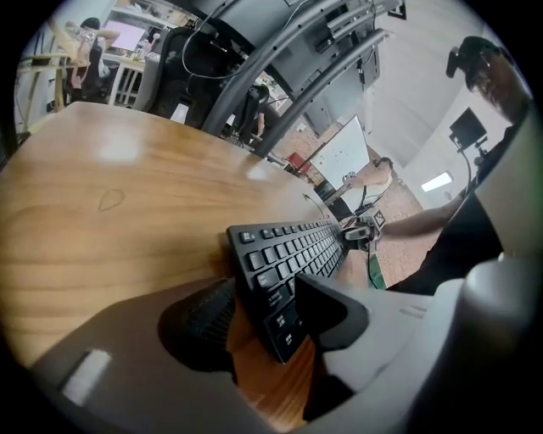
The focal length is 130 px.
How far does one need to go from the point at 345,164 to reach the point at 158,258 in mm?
2343

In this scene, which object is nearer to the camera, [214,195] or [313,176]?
[214,195]

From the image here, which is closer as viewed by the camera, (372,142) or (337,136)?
(337,136)

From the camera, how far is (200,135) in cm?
23.9

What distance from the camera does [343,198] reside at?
53.69 inches

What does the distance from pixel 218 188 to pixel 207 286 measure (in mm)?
142

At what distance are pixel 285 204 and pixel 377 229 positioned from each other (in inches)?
13.96

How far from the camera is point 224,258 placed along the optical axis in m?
0.118

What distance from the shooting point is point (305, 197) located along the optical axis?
1.624 ft

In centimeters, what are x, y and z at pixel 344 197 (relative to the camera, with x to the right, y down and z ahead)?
(87.4, -22.7, 135.6)

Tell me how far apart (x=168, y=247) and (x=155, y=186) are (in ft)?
0.229

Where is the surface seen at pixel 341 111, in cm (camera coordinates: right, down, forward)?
(41.9, -61.5, 56.4)

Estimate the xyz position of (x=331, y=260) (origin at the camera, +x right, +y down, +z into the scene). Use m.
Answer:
(0.119, 0.086, 0.226)

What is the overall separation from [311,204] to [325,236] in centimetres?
24.5

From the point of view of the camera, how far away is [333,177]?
1.948 m

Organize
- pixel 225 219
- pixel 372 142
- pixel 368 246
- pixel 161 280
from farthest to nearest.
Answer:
pixel 372 142, pixel 368 246, pixel 225 219, pixel 161 280

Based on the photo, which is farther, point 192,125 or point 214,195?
point 192,125

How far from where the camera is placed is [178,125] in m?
0.202

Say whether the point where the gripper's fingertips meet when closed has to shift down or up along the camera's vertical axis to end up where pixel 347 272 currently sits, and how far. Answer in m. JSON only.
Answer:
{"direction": "down", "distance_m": 0.113}

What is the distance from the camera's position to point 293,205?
0.341 meters

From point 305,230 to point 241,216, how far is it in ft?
0.369

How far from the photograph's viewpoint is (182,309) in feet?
0.142

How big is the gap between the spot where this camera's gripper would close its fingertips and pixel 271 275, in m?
0.009

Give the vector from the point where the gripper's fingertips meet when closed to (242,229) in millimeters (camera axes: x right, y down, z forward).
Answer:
(-35, -41, 12)

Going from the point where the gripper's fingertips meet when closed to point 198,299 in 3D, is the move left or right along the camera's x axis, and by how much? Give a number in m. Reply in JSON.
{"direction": "left", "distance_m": 0.044}

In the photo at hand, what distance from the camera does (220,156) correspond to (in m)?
0.239

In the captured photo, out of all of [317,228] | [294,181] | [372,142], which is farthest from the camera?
[372,142]
